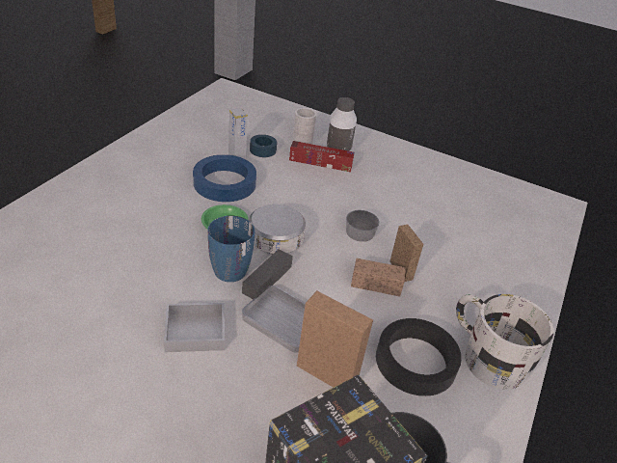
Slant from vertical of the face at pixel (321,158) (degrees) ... 1 degree
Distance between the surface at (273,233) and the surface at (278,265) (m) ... 0.05 m
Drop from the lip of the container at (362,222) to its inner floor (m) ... 0.02 m
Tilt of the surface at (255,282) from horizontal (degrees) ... 1 degree
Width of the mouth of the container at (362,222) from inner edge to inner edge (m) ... 0.05 m
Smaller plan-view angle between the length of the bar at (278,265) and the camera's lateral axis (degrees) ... 58 degrees
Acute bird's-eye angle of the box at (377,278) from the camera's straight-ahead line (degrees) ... 84 degrees
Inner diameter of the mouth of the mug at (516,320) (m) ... 0.08 m
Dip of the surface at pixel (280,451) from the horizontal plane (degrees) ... 90 degrees
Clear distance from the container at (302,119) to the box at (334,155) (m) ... 0.02 m
